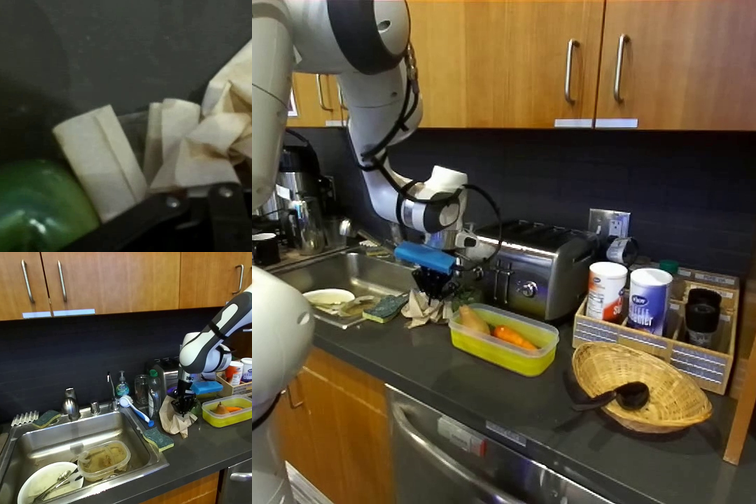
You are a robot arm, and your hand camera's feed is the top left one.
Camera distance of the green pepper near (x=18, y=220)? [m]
0.131 m
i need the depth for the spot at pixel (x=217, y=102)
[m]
0.163 m
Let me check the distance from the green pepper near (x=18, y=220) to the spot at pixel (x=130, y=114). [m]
0.081 m
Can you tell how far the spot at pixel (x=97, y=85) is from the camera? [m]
0.186 m
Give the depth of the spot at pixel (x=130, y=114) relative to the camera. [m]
0.191 m
